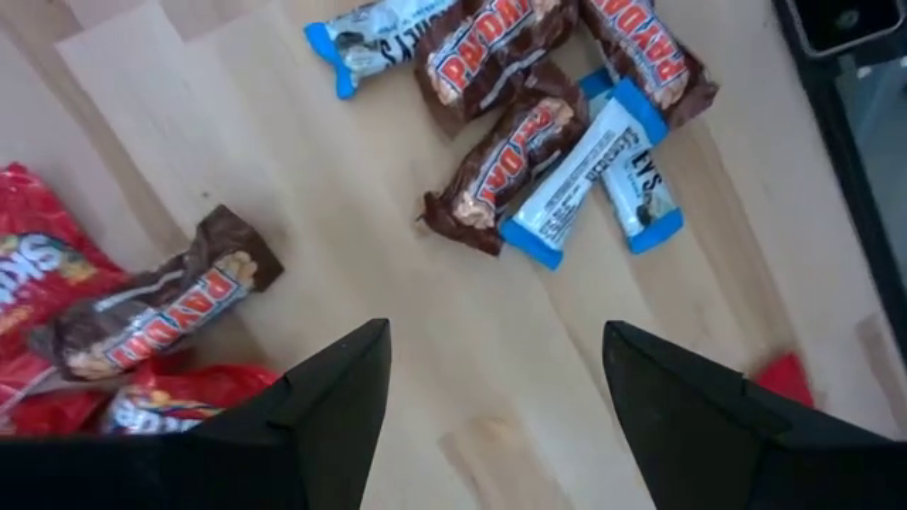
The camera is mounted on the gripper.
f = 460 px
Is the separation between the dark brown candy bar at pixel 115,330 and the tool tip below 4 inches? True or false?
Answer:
false
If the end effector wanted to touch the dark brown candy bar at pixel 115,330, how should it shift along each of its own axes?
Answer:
5.8 inches to the left, 1.3 inches down and 2.5 inches forward
